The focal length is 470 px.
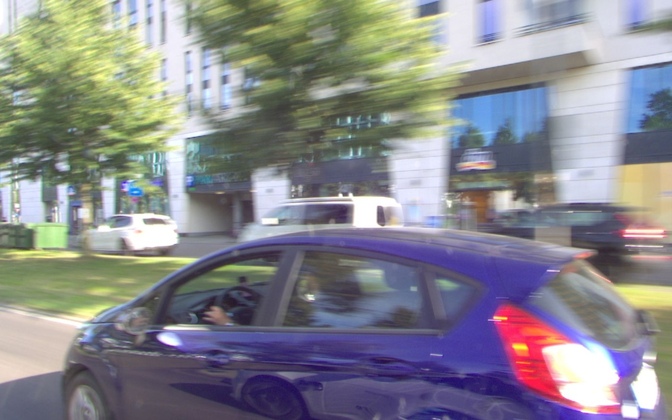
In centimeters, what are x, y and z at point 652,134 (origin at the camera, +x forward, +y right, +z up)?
(1744, 1244, 286)

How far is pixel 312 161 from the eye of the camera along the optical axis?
35.5ft

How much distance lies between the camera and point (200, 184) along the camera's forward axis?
113 ft

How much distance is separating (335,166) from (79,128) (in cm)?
1400

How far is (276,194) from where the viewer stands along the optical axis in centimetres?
2971

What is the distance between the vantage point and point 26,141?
16.0 meters

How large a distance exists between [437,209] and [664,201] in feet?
31.7

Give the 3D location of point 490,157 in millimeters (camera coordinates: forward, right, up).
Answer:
(21463, 7241, 2335)

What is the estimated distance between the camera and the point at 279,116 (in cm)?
1136

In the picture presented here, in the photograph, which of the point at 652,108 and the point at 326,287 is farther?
the point at 652,108

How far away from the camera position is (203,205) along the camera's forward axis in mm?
37511

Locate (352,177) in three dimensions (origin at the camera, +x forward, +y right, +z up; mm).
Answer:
(26216, 995, 1763)

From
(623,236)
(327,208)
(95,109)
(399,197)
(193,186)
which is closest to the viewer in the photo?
(623,236)

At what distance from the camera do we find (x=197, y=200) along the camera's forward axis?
3708 centimetres

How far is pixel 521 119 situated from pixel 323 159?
13.1 metres

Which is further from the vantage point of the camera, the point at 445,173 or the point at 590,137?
the point at 445,173

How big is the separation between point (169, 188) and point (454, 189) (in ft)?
76.2

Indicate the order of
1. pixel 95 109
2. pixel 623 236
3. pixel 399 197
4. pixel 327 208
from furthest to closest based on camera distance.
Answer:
pixel 399 197, pixel 95 109, pixel 327 208, pixel 623 236

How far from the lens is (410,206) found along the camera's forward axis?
76.6 ft

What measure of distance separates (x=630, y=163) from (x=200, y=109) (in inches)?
649

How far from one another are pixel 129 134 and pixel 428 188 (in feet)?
44.2

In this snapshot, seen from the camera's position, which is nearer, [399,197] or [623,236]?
[623,236]

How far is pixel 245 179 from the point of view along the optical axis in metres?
11.3
